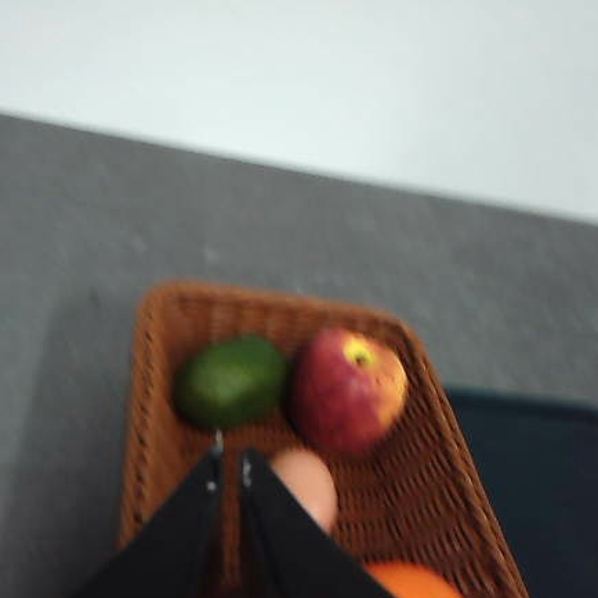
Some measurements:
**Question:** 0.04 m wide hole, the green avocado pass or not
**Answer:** no

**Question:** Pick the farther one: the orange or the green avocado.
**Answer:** the green avocado

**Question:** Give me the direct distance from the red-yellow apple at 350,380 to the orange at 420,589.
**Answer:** roughly 0.121 m

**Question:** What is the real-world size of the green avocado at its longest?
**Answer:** roughly 0.074 m

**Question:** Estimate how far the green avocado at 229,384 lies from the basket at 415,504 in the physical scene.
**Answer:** roughly 0.131 m

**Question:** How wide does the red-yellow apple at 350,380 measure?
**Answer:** roughly 0.069 m

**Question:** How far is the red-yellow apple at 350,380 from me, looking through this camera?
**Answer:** roughly 0.373 m

